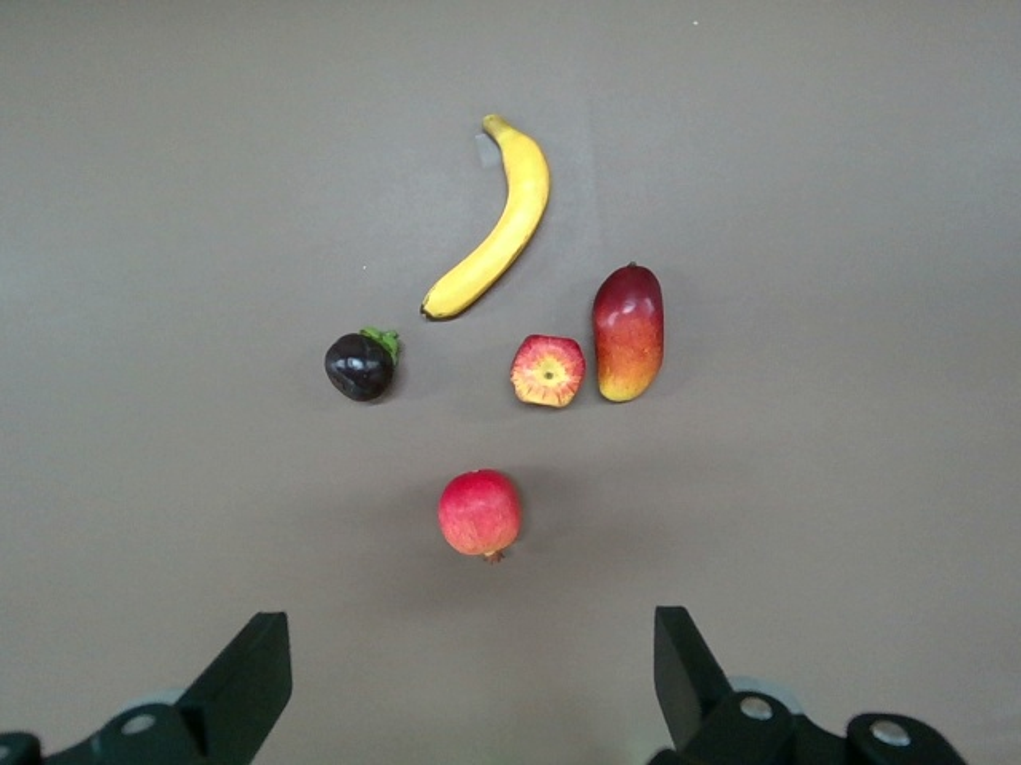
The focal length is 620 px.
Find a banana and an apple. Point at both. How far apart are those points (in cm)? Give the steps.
Banana: pixel (503, 227), depth ~ 54.7 cm
Apple: pixel (547, 372), depth ~ 53.2 cm
Difference in the image plane ~ 13.4 cm
Depth difference = 54.7 - 53.2 = 1.5 cm
Distance = sqrt(difference in the image plane**2 + depth difference**2) = sqrt(13.4**2 + 1.5**2) = 13.5 cm
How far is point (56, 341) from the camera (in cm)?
59.0
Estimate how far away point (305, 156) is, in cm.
56.7
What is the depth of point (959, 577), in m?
0.617
